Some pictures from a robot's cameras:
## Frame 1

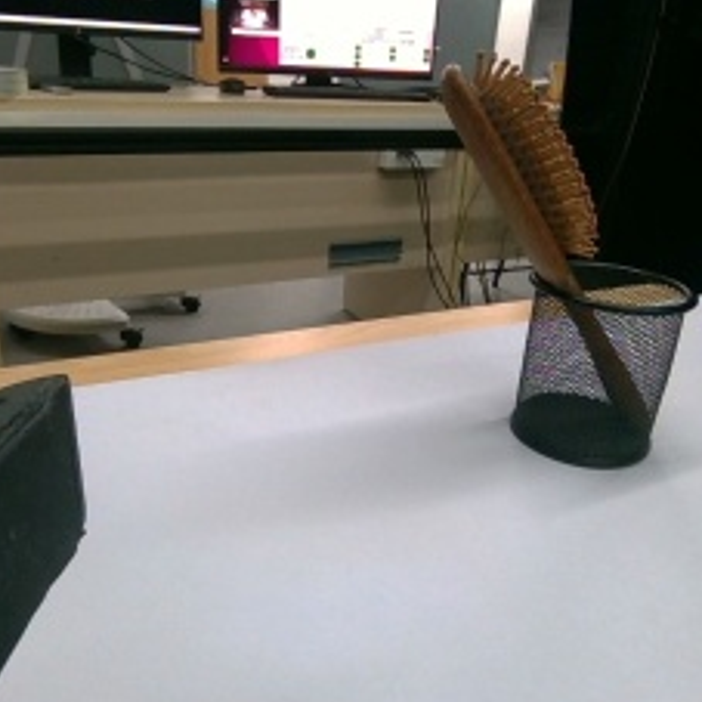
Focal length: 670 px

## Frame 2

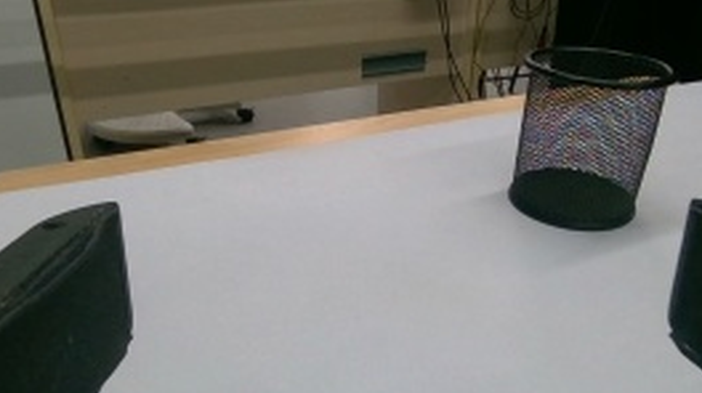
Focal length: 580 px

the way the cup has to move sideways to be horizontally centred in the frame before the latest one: left.
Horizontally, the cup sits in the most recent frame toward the right.
